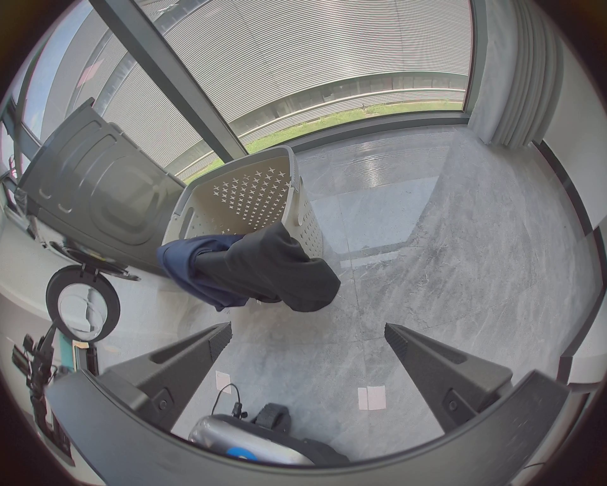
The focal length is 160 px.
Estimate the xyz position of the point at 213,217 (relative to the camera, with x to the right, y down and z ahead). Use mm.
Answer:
(-317, -87, 529)

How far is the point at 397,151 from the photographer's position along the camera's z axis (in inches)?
26.13

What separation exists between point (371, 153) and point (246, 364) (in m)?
1.062

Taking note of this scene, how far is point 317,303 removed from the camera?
36.0 centimetres

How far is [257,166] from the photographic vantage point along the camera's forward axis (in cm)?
39.0

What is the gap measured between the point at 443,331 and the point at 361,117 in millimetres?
1050

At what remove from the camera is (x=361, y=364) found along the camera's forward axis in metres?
0.402

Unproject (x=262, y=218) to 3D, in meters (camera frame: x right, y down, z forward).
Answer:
(-0.161, -0.093, 0.622)

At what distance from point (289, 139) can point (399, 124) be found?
63.4 centimetres

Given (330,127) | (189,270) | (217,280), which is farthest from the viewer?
(330,127)

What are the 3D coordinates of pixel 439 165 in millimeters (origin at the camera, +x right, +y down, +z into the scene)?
(608, -343, 562)

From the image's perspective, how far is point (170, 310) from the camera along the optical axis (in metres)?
0.735

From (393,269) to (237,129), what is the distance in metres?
1.028

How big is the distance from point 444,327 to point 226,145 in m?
1.181

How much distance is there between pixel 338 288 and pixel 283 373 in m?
0.367

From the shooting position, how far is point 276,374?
0.459 metres

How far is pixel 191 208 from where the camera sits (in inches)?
17.70

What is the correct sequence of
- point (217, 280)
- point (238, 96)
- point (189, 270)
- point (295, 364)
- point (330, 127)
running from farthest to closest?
point (330, 127) > point (238, 96) > point (295, 364) > point (217, 280) > point (189, 270)

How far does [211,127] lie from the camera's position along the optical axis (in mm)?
619

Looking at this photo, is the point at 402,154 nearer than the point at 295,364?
No

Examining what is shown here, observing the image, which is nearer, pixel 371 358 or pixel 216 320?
pixel 371 358

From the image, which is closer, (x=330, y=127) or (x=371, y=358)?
(x=371, y=358)

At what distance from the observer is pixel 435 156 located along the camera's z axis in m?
0.585
